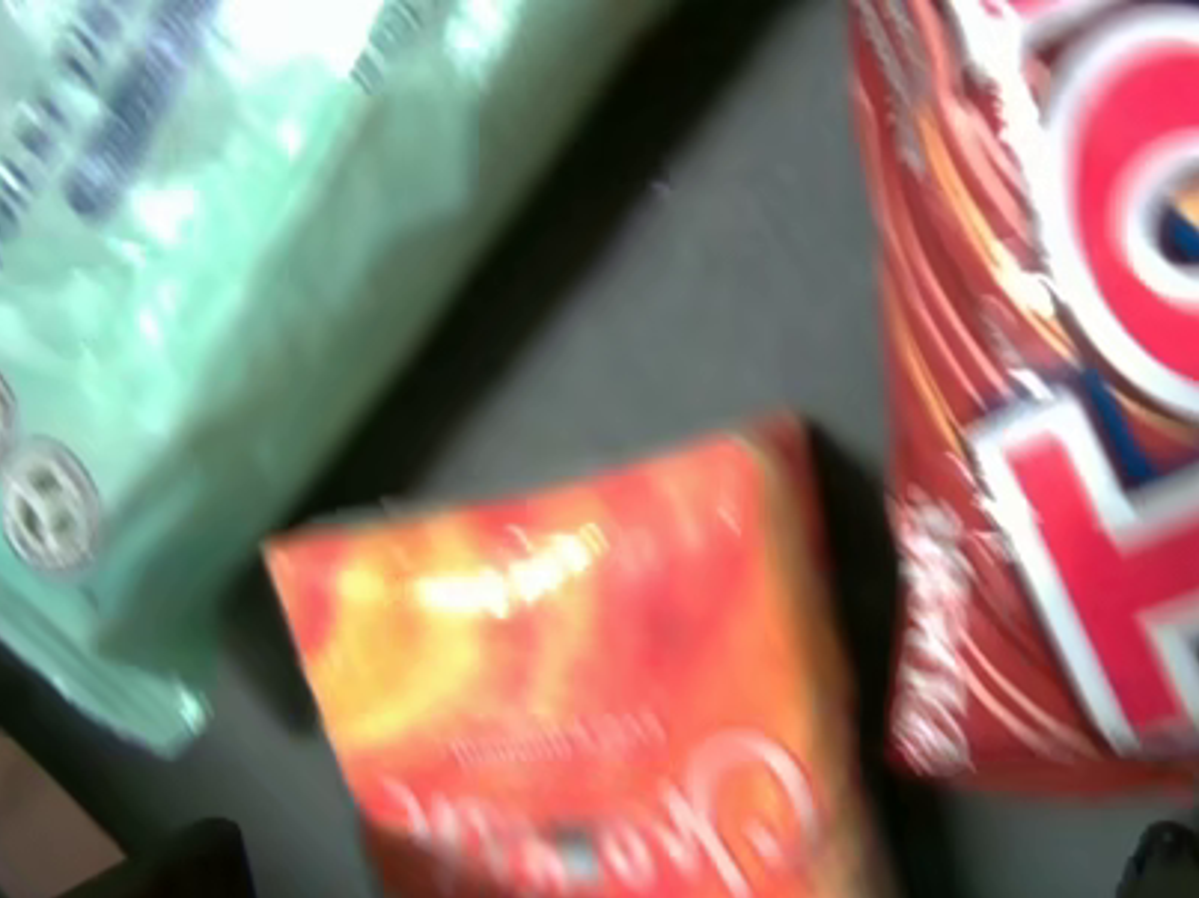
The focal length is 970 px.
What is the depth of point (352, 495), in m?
0.12
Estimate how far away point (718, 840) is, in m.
0.09
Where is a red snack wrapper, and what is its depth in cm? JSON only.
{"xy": [572, 655], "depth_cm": 8.8}
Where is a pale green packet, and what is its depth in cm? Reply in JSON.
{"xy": [111, 221], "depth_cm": 10.0}
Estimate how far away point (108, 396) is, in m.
0.10
